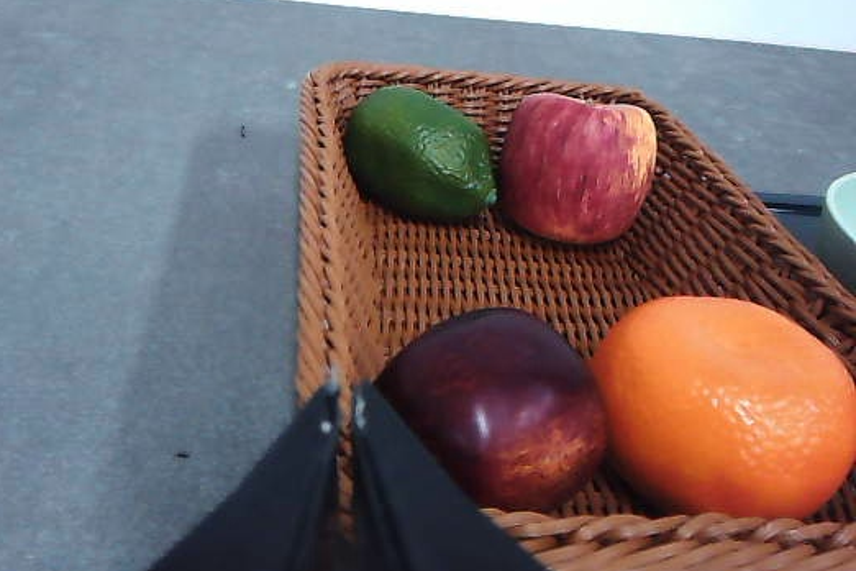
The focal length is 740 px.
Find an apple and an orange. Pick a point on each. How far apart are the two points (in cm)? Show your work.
Apple: at (578, 163), depth ≈ 33.2 cm
Orange: at (730, 407), depth ≈ 20.8 cm
Offset in the image plane ≈ 7.9 cm
Depth offset = 33.2 - 20.8 = 12.4 cm
Straight-line distance = √(offset in the image plane² + depth offset²) = √(7.9² + 12.4²) = 14.7 cm
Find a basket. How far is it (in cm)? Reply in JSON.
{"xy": [384, 276], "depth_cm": 33.3}
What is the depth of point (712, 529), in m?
0.176
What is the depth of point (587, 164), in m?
0.331
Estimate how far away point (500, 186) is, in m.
0.367
